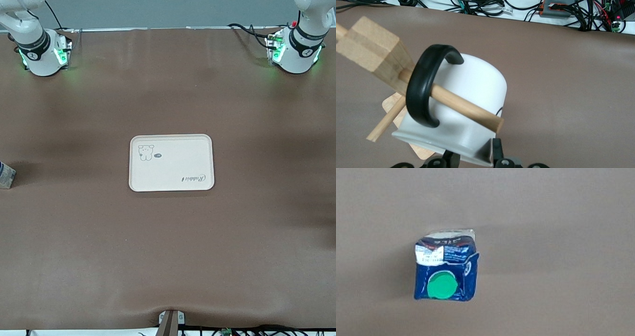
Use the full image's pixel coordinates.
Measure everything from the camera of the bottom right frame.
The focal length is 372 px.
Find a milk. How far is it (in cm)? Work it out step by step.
Position in the image: (443, 270)
Edges: (415, 265), (478, 266)
Apparent size = √((478 - 415)² + (266 - 265)²) = 63 px
True size ≈ 7.8 cm
Distance from the camera = focal length · true size / apparent size = 372 · 7.8 / 63 = 46.1 cm
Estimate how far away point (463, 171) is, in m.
0.61
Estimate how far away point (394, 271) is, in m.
0.63
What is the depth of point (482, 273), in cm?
62.9
